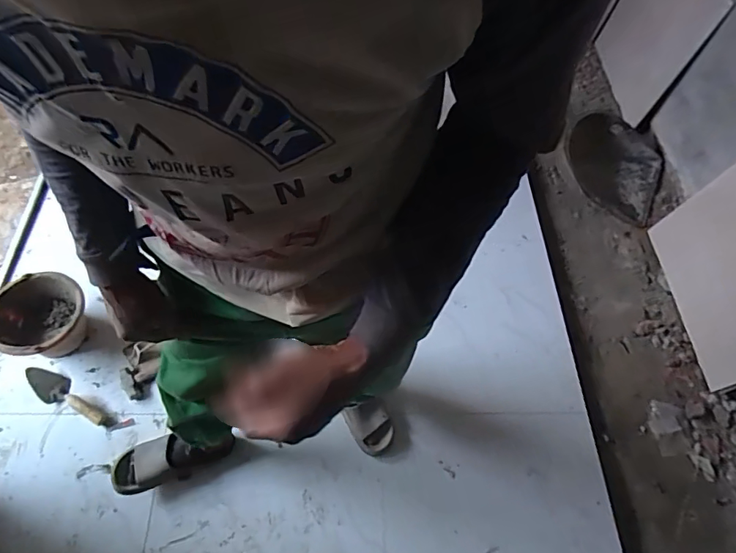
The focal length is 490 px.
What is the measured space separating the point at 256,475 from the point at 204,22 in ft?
4.286

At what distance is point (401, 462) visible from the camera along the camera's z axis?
4.392 ft

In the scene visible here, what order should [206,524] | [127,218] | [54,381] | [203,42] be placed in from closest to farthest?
[203,42]
[127,218]
[206,524]
[54,381]

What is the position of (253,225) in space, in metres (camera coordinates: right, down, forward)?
(-0.085, -0.038, 0.356)

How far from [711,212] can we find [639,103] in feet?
1.802

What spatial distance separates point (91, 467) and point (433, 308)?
1279mm

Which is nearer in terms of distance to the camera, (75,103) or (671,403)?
(75,103)

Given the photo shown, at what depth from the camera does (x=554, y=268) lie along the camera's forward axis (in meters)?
1.664

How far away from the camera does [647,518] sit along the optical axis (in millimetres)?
1338

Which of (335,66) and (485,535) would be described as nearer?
(335,66)

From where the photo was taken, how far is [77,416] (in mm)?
1380

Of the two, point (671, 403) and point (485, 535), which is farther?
point (671, 403)

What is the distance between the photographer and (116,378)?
1427 mm

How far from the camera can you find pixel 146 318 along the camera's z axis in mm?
612

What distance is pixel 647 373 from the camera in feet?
5.051

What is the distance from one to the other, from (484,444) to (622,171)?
48.88 inches

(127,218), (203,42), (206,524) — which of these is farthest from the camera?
(206,524)

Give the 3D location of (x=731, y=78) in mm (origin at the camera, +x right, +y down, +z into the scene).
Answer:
(1169, -638, 1607)

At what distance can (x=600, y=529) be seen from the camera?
1.291 meters

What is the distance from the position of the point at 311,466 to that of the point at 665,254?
1463 mm

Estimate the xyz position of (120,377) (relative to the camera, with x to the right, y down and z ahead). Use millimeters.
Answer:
(-743, 302, 1429)

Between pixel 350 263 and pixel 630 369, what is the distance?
4.610 feet

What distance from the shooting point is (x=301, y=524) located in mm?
1255
